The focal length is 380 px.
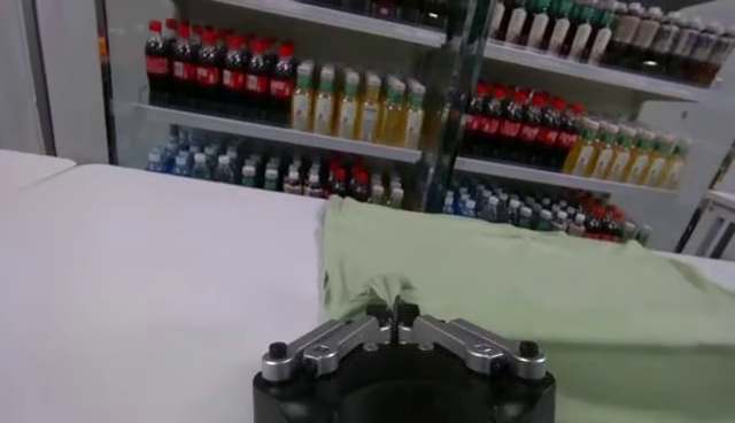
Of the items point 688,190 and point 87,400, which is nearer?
point 87,400

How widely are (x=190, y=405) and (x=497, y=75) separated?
1.531 meters

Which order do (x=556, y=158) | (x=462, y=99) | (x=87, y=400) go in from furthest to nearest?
(x=556, y=158) → (x=462, y=99) → (x=87, y=400)

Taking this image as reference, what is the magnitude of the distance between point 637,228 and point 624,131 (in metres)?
0.396

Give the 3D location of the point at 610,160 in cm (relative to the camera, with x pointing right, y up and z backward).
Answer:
(85.4, 19.5, -133.3)

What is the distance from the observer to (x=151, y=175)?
504mm

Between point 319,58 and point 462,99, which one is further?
point 319,58

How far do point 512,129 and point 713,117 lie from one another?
730mm

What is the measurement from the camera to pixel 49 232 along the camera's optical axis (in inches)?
14.18

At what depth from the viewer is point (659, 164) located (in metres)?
1.350

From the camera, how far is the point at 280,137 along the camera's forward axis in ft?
3.858

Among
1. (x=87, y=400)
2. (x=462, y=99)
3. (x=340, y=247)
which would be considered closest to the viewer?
(x=87, y=400)

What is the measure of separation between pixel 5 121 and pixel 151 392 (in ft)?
6.986

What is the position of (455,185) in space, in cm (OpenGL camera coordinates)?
(33.5, 11.7, -149.9)

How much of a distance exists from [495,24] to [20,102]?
78.53 inches

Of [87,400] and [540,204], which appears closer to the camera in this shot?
[87,400]

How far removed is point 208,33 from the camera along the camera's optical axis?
3.634ft

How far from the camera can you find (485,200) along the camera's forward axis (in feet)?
4.511

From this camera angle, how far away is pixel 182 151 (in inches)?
50.67

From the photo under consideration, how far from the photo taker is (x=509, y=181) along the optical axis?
1.571 m

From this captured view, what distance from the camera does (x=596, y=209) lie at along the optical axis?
4.693 feet

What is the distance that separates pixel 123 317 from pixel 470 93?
1.042m

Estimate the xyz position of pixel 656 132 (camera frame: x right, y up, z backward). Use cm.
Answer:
(104.1, 30.0, -136.2)
